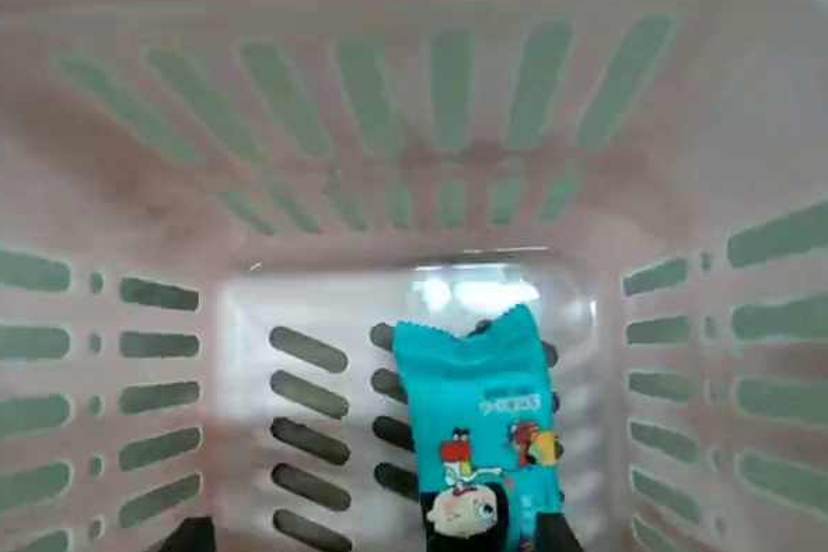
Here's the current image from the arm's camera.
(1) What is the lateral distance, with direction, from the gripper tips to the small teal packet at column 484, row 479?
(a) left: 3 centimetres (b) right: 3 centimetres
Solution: (b)
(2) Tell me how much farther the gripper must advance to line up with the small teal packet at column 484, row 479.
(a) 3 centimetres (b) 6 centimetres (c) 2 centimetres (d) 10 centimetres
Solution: (c)
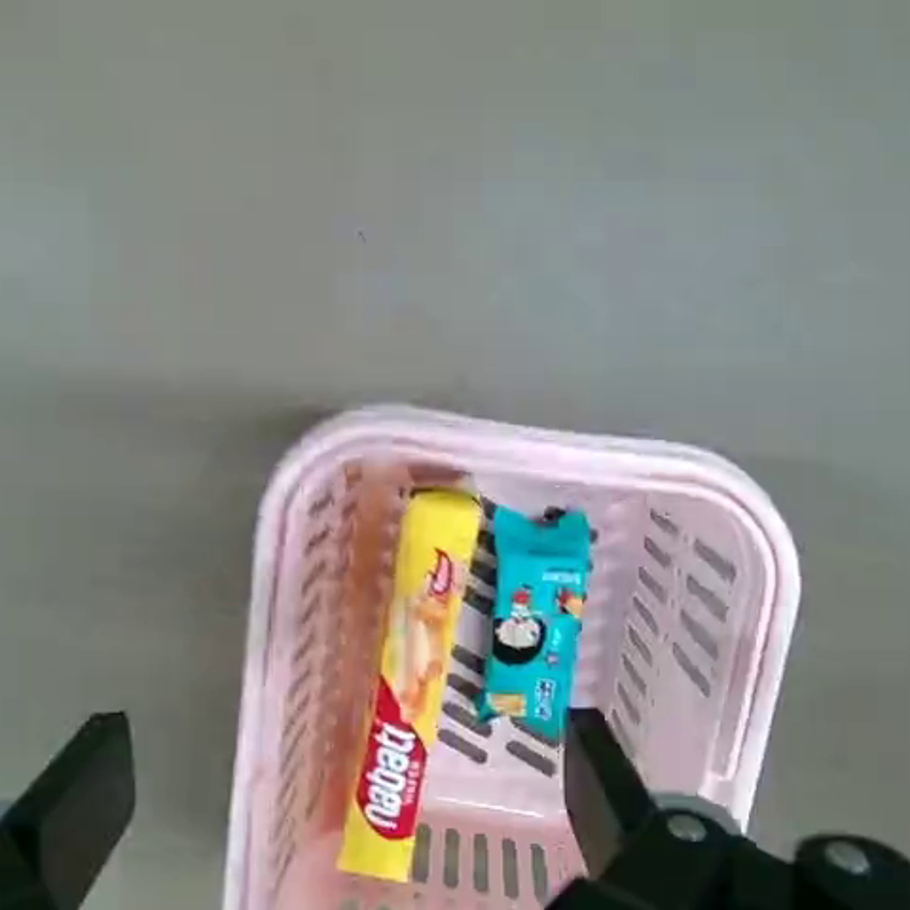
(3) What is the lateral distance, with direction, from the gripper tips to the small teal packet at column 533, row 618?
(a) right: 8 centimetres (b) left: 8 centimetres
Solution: (a)
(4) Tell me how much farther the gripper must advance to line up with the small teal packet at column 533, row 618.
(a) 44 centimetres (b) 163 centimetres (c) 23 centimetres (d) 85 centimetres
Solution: (c)
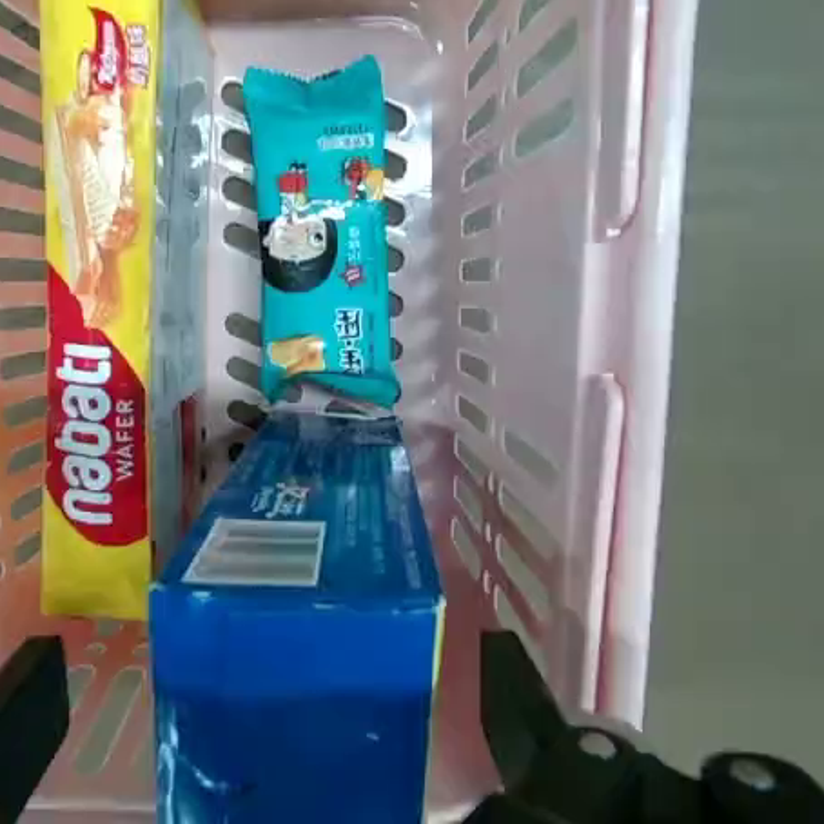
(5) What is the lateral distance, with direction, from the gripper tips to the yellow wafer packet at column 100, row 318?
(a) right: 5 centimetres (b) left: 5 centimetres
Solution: (b)
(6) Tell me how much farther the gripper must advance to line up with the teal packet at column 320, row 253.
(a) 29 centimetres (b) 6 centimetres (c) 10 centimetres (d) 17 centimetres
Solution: (c)
